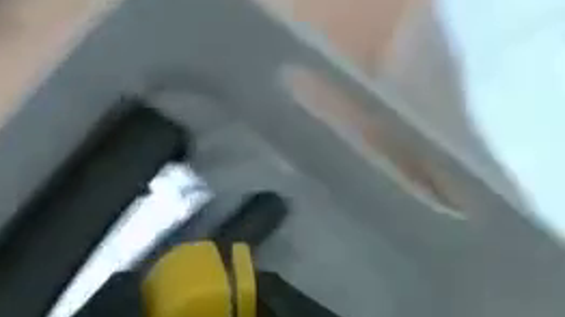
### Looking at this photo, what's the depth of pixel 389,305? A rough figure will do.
Depth: 23 centimeters.

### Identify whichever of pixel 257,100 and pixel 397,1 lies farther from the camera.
I'd go with pixel 397,1.

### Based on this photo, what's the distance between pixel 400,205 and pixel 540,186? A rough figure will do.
Looks like 6 centimeters.

